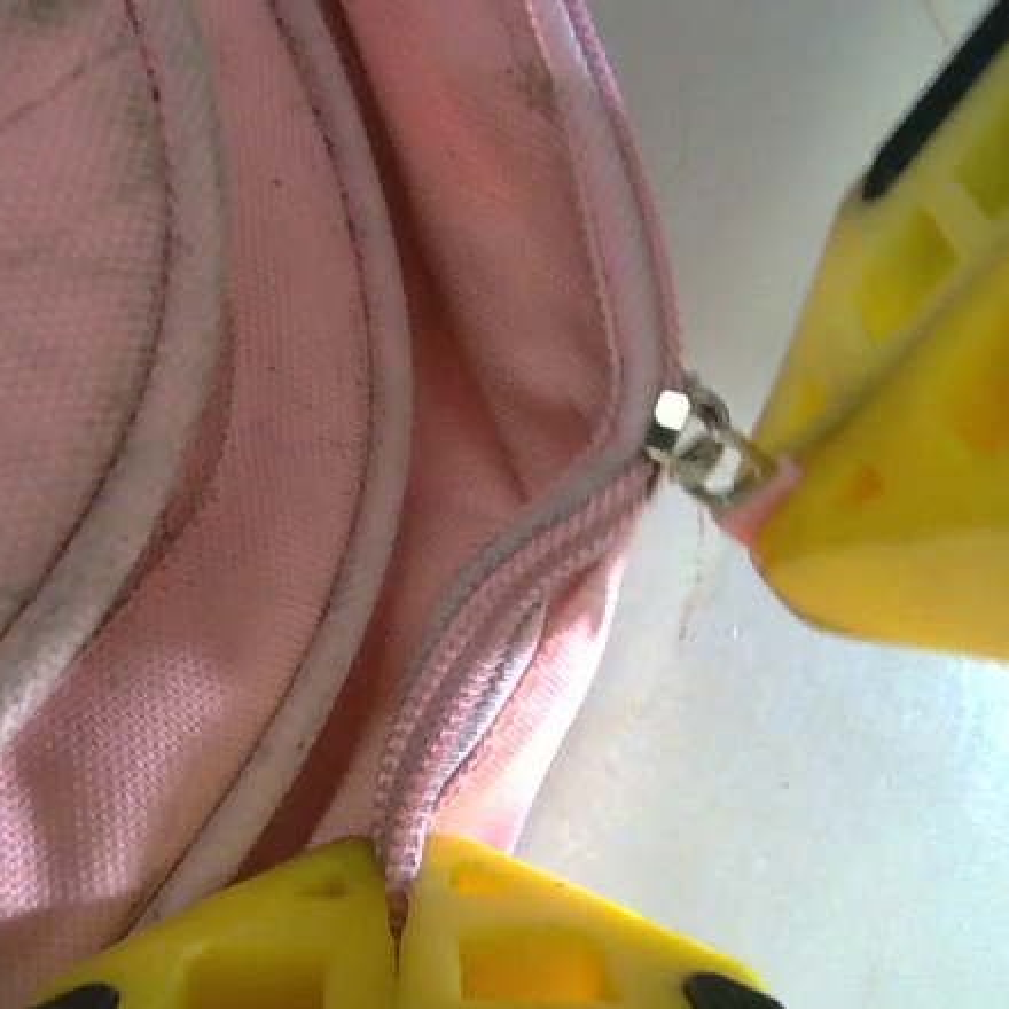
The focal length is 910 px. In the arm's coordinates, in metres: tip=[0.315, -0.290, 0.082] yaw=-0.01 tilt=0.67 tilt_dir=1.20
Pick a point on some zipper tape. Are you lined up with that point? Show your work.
Zipper tape: pixel (455, 666)
Spot straight below the gripper: (303, 816)
Gap right in the image: about 0.002 m
Gap up in the image: about 0.022 m
Image right, in the arm's axes = (cos(yaw), sin(yaw)) = (cos(-0.01), sin(-0.01)) = (1.000, -0.010)
Image up, in the arm's axes = (-sin(yaw), cos(yaw)) = (0.010, 1.000)
Move = gap right * image right + gap up * image up = 0.002 * (1.000, -0.010) + 0.022 * (0.010, 1.000) = (0.002, 0.022) m
New position = tip + move = (0.315, -0.290) + (0.002, 0.022) = (0.317, -0.268) m
Length of the move = sqrt(0.002^2 + 0.022^2) = 0.022 m
Lined up (within 0.02 m)? 0.022 >= 0.02, so no
